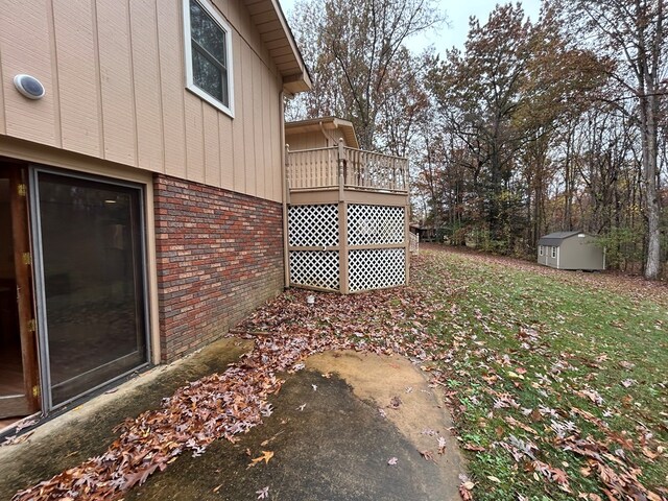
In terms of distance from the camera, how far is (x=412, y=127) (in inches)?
970

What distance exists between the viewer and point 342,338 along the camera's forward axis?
16.3 ft

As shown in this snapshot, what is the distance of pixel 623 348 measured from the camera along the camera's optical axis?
5.20m

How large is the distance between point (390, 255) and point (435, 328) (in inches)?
120

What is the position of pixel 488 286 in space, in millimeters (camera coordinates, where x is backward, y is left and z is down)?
(-8656, -4646, 1079)

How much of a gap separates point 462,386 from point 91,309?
440cm

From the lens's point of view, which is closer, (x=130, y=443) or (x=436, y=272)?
(x=130, y=443)

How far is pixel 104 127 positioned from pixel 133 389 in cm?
287

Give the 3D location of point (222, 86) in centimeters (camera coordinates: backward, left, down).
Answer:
(-504, 194, -287)

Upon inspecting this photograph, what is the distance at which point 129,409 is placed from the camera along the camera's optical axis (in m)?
2.92

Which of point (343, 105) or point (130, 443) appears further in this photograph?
point (343, 105)

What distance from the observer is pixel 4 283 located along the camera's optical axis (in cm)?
339

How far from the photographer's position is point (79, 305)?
3018mm

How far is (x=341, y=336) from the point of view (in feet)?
16.5

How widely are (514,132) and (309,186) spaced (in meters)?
19.2

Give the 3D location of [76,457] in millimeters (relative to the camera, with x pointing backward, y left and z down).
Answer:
(-2285, 2036, 1639)

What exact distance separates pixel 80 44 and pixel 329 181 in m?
5.04

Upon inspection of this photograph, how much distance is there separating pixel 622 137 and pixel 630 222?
17.6ft

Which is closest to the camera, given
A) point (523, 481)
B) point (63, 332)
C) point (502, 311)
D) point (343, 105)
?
point (523, 481)

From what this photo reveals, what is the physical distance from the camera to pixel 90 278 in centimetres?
312

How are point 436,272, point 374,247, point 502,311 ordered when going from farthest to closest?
1. point 436,272
2. point 374,247
3. point 502,311

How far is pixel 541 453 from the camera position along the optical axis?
266 cm

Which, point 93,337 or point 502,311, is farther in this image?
point 502,311
